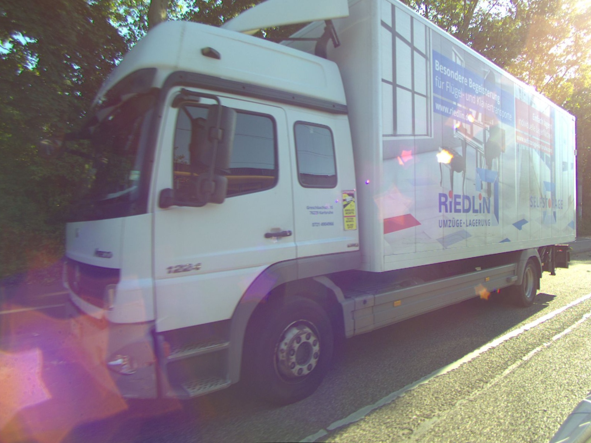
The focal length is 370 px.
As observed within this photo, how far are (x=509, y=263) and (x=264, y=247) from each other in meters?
4.76

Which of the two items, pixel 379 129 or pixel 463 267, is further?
pixel 463 267

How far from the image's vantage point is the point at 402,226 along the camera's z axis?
12.5 feet

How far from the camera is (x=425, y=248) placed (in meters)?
4.06

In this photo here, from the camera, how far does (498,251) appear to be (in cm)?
542

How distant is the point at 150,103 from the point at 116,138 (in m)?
1.79

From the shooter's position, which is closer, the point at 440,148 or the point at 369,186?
the point at 369,186

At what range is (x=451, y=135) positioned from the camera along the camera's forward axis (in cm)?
447

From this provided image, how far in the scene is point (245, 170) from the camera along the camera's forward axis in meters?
2.76

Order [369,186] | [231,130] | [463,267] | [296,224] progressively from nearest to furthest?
1. [231,130]
2. [296,224]
3. [369,186]
4. [463,267]

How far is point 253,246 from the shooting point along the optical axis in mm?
2794

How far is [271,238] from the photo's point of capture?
2926 millimetres

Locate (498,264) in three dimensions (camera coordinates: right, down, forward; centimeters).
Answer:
(312, 64, 560)

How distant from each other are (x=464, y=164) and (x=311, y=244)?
8.53 feet

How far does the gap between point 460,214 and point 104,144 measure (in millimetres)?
4229

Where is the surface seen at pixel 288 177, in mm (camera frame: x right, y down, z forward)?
(-58, -354, 3070)

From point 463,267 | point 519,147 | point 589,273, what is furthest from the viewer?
point 589,273

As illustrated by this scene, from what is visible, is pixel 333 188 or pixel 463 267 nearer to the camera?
pixel 333 188

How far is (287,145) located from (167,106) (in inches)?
41.0

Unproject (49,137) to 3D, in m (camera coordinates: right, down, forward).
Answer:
(-2.36, -0.77, 3.54)

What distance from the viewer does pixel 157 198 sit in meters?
2.37

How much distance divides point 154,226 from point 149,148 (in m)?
0.48

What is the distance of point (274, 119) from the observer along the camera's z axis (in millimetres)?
2965
